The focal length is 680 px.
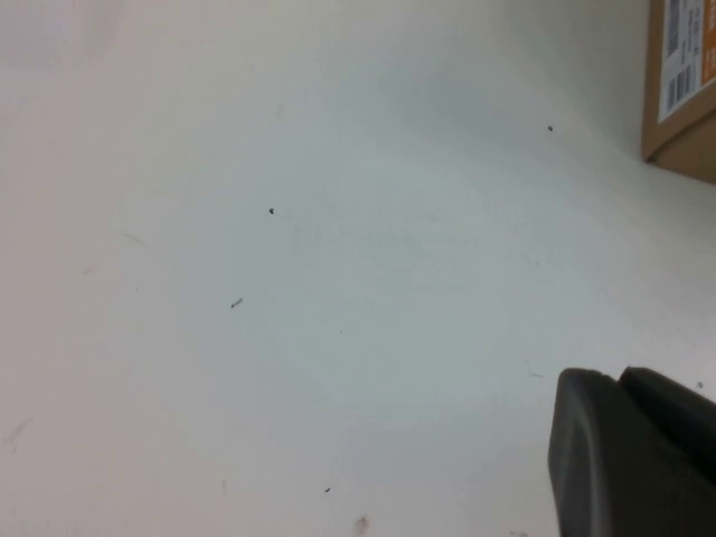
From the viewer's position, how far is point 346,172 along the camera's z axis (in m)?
0.361

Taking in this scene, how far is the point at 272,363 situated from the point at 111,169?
0.409ft

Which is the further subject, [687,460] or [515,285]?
[515,285]

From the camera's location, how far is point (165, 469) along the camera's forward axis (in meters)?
0.303

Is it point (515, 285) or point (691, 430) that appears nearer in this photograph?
point (691, 430)

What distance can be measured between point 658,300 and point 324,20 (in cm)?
24.2

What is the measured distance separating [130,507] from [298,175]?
17.8 cm

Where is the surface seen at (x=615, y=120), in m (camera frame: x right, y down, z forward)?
(0.154, -0.096, 0.403)

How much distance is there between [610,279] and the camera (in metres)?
0.373

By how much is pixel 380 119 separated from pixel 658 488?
0.322 meters

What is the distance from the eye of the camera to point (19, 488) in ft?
0.952

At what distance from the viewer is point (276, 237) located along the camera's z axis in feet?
1.125

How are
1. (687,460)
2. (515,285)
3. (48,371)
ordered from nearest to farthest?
(687,460), (48,371), (515,285)

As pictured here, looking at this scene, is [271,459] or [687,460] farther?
[271,459]

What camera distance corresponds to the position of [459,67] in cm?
39.3

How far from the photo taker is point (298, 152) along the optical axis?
35.9 cm

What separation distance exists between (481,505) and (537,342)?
0.286 feet

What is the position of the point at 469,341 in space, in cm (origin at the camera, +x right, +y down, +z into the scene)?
(5.9, 3.0, 34.7)

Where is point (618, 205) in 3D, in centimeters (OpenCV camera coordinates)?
(15.0, -4.4, 38.7)

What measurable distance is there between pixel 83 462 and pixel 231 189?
0.146m

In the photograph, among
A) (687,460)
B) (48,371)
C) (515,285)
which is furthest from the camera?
(515,285)

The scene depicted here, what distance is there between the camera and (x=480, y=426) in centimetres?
33.6

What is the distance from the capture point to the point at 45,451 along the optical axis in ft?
0.971
